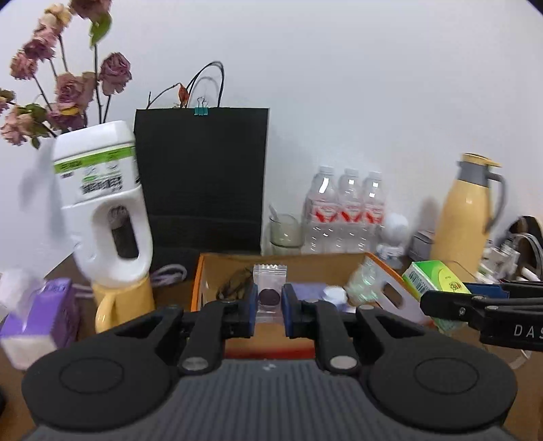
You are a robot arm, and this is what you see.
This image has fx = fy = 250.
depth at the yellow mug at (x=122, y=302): 29.3 cm
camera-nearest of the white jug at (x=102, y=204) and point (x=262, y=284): point (x=262, y=284)
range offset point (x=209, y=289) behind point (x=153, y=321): 36.3 cm
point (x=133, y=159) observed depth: 27.3 cm
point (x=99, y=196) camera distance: 24.9 cm
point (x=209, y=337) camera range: 7.1 cm
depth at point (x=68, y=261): 46.6 cm
